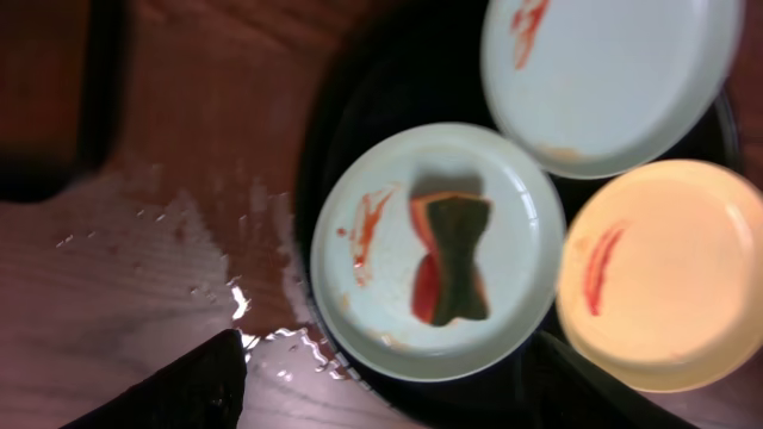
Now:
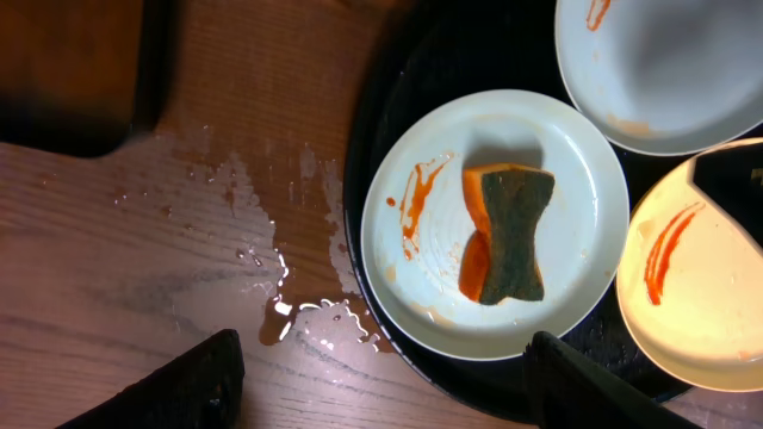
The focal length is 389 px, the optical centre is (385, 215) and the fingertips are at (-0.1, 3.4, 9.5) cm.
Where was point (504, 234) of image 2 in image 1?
[450, 259]
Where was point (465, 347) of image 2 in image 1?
[421, 369]
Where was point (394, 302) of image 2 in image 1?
[349, 329]
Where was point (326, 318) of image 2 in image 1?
[282, 350]
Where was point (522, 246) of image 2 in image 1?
[465, 269]
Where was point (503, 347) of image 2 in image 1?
[458, 366]
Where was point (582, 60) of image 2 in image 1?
[511, 94]
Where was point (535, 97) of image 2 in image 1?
[472, 129]
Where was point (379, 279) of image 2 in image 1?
[333, 308]
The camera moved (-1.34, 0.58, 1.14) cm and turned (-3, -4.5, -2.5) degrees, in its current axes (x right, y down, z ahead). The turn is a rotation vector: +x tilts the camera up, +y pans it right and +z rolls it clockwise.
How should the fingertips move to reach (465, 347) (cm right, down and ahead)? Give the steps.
In image 1: (421, 369)
Lens distortion: small
With the camera's turn undone = (421, 369) rotated by (3, 4.5, 2.5) degrees = (445, 349)
Parallax in x = 445 − 465 = -20 px
Pixels from centre = 445 − 385 = 60 px
Depth = (focal length × move right − pixels from centre × move ahead) / parallax = (389 × (-1.34) − 60 × 1.14) / (-20) = (-521.26 − 68.4) / (-20) = -589.66 / (-20) = 29.5 cm
Right of the camera = (x − centre x) × depth / focal length = (465 − 385) × 29.5 / 389 = 6.1 cm
Down from the camera = (y − centre y) × depth / focal length = (347 − 215) × 29.5 / 389 = 10.0 cm
Offset = (right, down, depth) − fingertips = (6.1, 10.0, 29.5) − (-0.1, 3.4, 9.5) = (6.2, 6.6, 20.0) cm
Between the fingers? no
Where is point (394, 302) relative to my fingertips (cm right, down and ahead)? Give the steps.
In image 1: (349, 329)
Lens distortion: small
With the camera's turn undone = (349, 329) rotated by (3, 4.5, 2.5) degrees = (376, 306)
Parallax in x = 376 − 394 = -18 px
Pixels from centre = 376 − 385 = -9 px
Depth = (focal length × move right − pixels from centre × move ahead) / parallax = (389 × (-1.34) − (-9) × 1.14) / (-18) = (-521.26 − (-10.26)) / (-18) = -511 / (-18) = 28.4 cm
Right of the camera = (x − centre x) × depth / focal length = (394 − 385) × 28.4 / 389 = 0.7 cm
Down from the camera = (y − centre y) × depth / focal length = (302 − 215) × 28.4 / 389 = 6.4 cm
Offset = (right, down, depth) − fingertips = (0.7, 6.4, 28.4) − (-0.1, 3.4, 9.5) = (0.8, 3.0, 18.9) cm
Between the fingers? no
